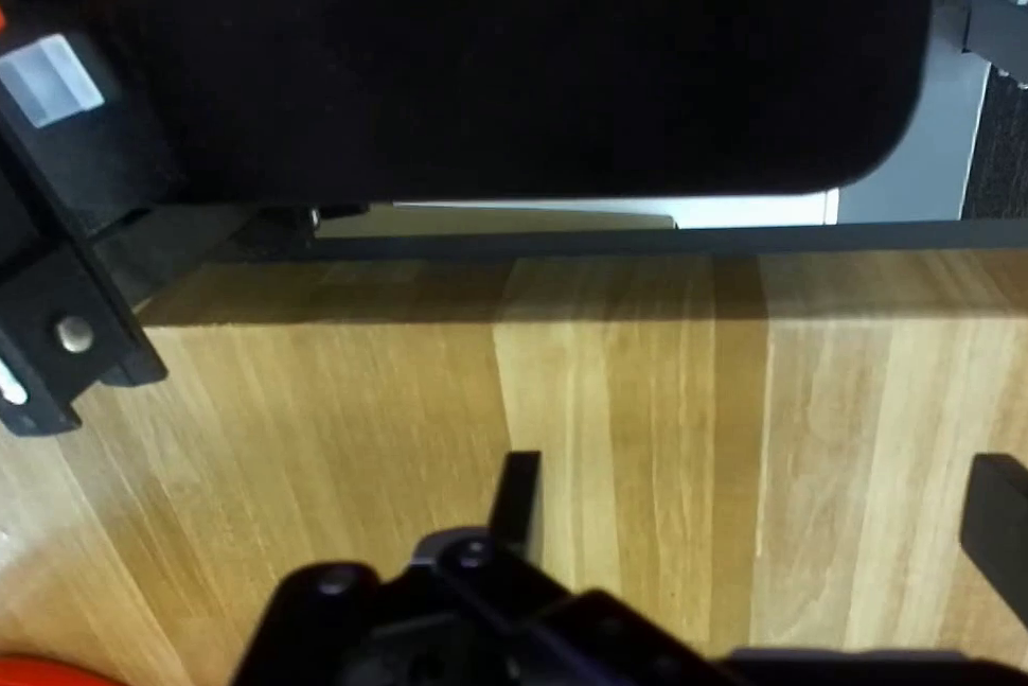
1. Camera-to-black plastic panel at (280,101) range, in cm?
Around 16.3 centimeters.
